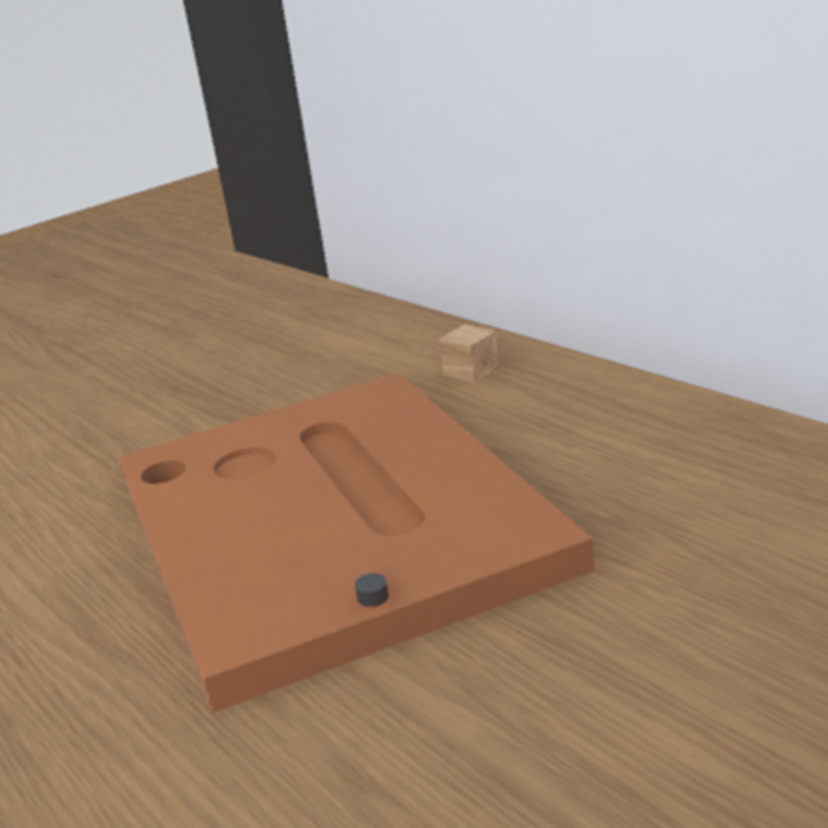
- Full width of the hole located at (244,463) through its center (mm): 34
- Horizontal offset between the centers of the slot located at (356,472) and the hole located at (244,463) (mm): 65
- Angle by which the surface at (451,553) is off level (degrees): 0
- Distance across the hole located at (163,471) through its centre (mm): 24
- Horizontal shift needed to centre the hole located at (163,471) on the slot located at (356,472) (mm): 107
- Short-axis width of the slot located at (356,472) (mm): 26
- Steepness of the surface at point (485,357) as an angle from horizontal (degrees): 90
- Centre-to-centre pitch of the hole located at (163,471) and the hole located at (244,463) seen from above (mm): 44
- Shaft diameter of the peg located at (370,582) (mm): 13
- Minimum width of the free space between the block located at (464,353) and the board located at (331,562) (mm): 37
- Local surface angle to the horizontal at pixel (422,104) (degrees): 90
